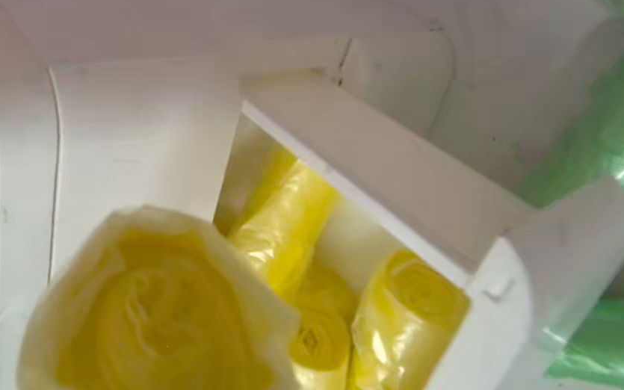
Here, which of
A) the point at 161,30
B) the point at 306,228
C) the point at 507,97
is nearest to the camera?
the point at 161,30

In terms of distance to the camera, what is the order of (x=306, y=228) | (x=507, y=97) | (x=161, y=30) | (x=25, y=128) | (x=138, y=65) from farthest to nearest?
1. (x=507, y=97)
2. (x=306, y=228)
3. (x=161, y=30)
4. (x=138, y=65)
5. (x=25, y=128)

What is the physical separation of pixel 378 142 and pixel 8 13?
0.483 feet

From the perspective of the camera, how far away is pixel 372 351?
22.6 cm

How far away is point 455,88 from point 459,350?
0.597 ft

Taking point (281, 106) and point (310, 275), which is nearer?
point (281, 106)

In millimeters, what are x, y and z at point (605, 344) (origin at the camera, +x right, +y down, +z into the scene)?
(113, 54, 265)

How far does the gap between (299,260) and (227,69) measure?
3.62 inches

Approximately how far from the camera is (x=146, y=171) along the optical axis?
0.604 ft

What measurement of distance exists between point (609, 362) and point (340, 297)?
0.349 ft

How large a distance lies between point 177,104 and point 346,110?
0.07 m

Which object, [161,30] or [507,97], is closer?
[161,30]

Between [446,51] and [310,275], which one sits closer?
[310,275]

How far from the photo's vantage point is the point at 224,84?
19.3 cm

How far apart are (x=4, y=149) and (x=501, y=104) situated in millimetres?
250

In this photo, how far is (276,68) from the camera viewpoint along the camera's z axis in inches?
8.66

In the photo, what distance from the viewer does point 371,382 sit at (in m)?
0.23

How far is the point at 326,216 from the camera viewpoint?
0.25 m

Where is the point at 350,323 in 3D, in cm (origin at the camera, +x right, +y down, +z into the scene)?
(1.3, 5.2, 25.0)

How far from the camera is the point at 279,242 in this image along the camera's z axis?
0.24m

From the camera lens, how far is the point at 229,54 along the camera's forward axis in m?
0.20

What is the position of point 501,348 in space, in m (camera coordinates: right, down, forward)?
(0.044, 0.035, 0.155)

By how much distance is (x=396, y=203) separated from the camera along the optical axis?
0.17 metres
